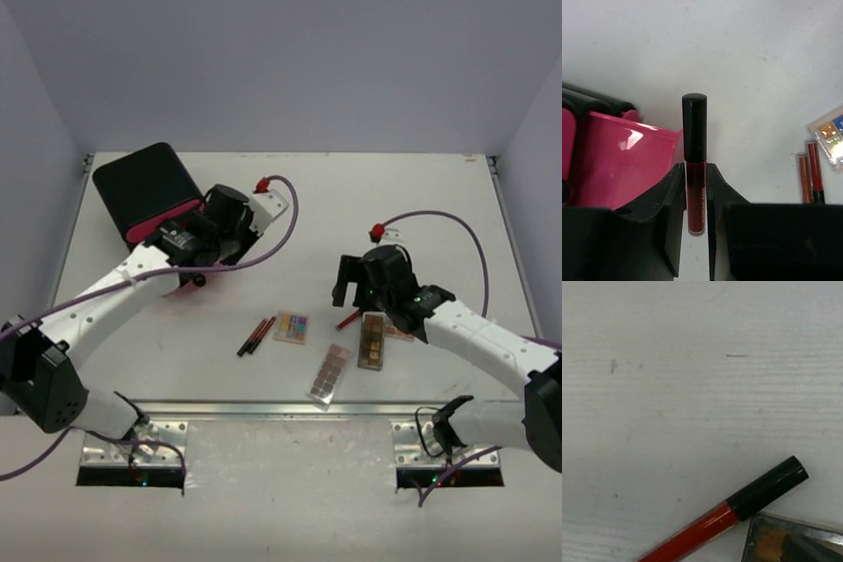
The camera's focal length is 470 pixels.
> How far away from the viewer does the red stick at (720,522) sit? Report lengths in millimetres. Roughly is fine.
225
> the depth at point (652,360)? Report lengths in millimetres. Roughly is fine.
242
> What's the camera depth reading for point (769,339)? Report lengths in millimetres. Roughly is fine.
235
> I need the actual distance from the red stick at (720,522) to point (793,285), not the on-screen one. Report lengths in millimetres. Roughly is fine.
118
> Looking at this photo, what's the depth of point (690,535)? Report lengths in millimetres. Roughly is fine.
228
